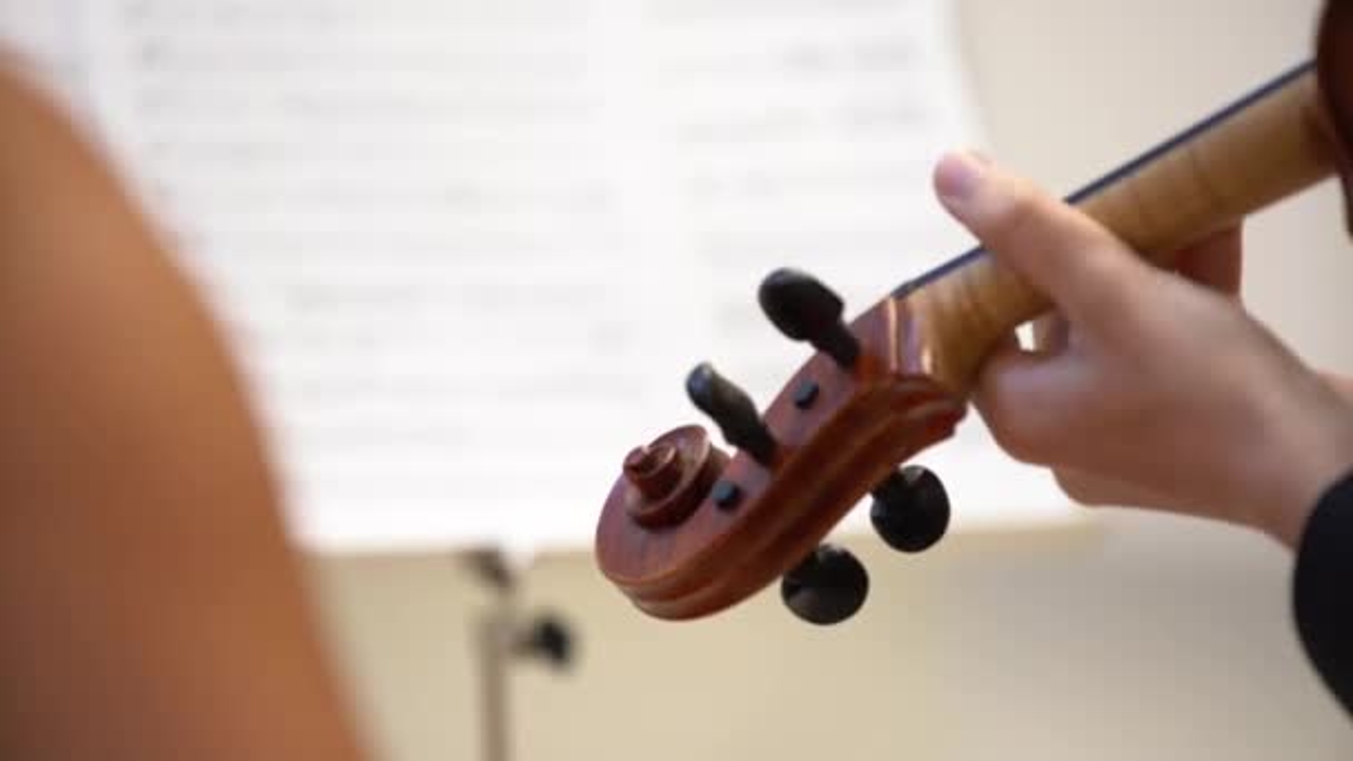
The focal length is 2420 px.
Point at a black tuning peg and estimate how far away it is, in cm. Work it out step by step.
Pixel: (808, 314)
Edge pixels: (766, 277), (857, 357)
Apparent size = sqrt((857 - 766)^2 + (357 - 277)^2) = 121 px
True size ≈ 3.1 cm
Distance from the camera = focal length * true size / apparent size = 2420 * 3.1 / 121 = 62.0 cm
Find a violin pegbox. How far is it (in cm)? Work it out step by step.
Pixel: (788, 466)
Edge pixels: (633, 599), (940, 337)
Apparent size = sqrt((940 - 633)^2 + (599 - 337)^2) = 404 px
True size ≈ 10.7 cm
Distance from the camera = focal length * true size / apparent size = 2420 * 10.7 / 404 = 64.1 cm
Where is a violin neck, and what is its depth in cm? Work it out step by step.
Pixel: (1140, 212)
Edge pixels: (926, 332), (1322, 110)
Apparent size = sqrt((1322 - 926)^2 + (332 - 110)^2) = 454 px
True size ≈ 11.4 cm
Distance from the camera = focal length * true size / apparent size = 2420 * 11.4 / 454 = 60.8 cm
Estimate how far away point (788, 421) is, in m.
0.649
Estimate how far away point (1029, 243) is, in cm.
59.9
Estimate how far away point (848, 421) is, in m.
0.633
